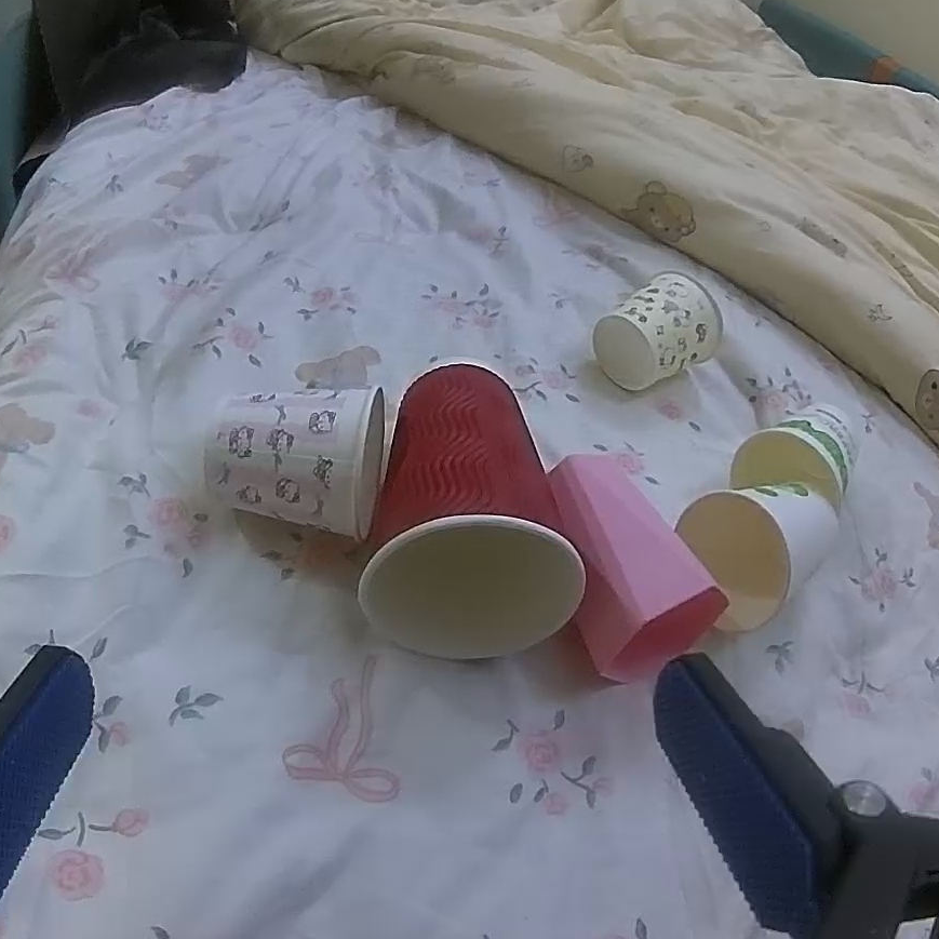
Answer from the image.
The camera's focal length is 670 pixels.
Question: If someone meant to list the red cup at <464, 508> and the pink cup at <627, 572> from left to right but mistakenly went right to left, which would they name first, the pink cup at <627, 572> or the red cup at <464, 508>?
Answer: the pink cup

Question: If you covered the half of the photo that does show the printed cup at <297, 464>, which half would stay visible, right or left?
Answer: right

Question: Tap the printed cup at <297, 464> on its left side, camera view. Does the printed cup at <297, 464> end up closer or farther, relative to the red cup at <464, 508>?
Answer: closer

